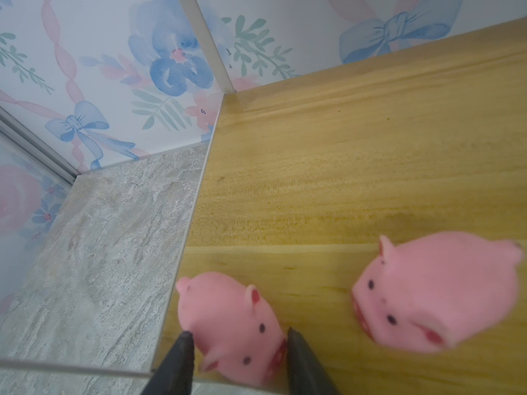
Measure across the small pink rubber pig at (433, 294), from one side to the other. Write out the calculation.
Actual span ≈ 3.6 cm
Edge pixels: (424, 352), (444, 232)
Span in the image = √((444 - 424)² + (352 - 232)²) = 122 px
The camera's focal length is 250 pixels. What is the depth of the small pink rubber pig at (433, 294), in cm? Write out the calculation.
Depth = focal length · actual span / span in the image = 250 · 3.6 / 122 = 7.4 cm
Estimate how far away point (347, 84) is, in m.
0.172
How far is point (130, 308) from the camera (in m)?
0.337
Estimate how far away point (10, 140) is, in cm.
50.4
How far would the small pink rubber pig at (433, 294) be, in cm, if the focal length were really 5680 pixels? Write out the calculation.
Depth = focal length · actual span / span in the image = 5680 · 3.6 / 122 = 167.6 cm
